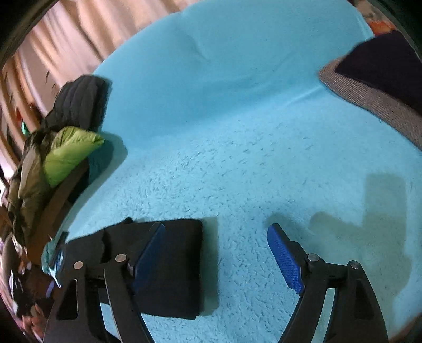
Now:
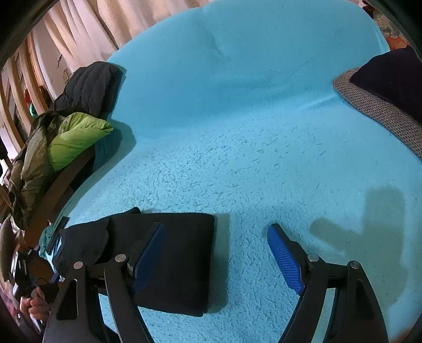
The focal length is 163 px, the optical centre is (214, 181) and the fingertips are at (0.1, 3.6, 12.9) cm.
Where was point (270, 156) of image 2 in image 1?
[256, 155]
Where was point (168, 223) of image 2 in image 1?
[165, 224]
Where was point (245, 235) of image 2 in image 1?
[233, 237]
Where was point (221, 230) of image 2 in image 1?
[209, 235]
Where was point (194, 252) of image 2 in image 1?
[183, 258]
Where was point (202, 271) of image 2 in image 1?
[192, 275]
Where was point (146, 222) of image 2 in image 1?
[140, 229]
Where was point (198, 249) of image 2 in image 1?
[187, 254]
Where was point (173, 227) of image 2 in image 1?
[167, 231]
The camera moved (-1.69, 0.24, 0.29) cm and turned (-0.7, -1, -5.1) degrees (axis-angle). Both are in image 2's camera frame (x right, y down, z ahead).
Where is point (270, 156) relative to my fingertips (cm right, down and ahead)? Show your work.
Match in image 1: (256, 155)
Lens distortion: small
With the camera's turn undone = (256, 155) rotated by (0.7, 1, 5.1) degrees = (261, 157)
Shift in x = 261 - 270 = -9 px, too small to triangulate
Estimated depth ≈ 27.7 cm
Right of the camera ≈ 10.0 cm
Down from the camera ≈ -4.5 cm
From the fingertips = (right, down, depth) - fingertips = (10.0, -4.5, 27.7) - (0.1, 3.6, 12.9) = (9.9, -8.1, 14.8) cm
Between the fingers? no
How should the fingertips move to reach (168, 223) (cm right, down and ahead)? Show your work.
Match in image 1: (165, 224)
Lens distortion: too large to triangulate
Estimated depth ≈ 20.1 cm
Right of the camera ≈ -6.0 cm
Down from the camera ≈ 5.5 cm
From the fingertips = (right, down, depth) - fingertips = (-6.0, 5.5, 20.1) - (0.1, 3.6, 12.9) = (-6.1, 1.9, 7.2) cm
Between the fingers? no
